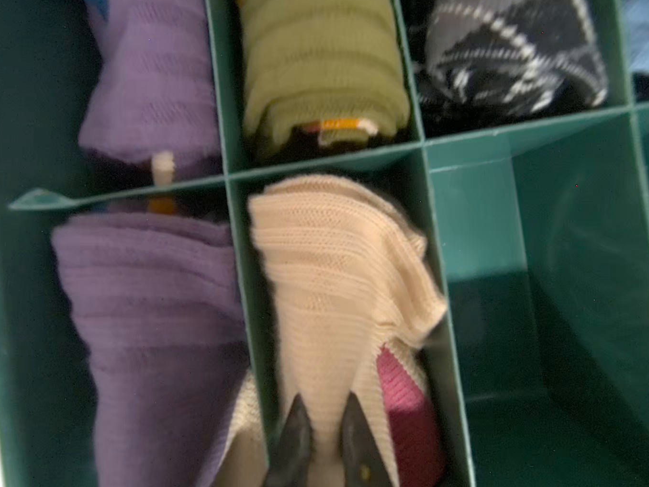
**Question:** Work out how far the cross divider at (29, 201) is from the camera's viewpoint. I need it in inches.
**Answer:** ~3.4 in

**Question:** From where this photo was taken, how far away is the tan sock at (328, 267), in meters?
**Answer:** ~0.086 m

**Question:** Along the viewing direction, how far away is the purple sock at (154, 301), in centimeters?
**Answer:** ~8.7 cm

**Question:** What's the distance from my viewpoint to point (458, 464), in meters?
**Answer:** ~0.099 m

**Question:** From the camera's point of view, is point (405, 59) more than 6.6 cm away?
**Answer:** Yes

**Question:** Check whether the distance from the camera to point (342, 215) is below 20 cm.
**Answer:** Yes

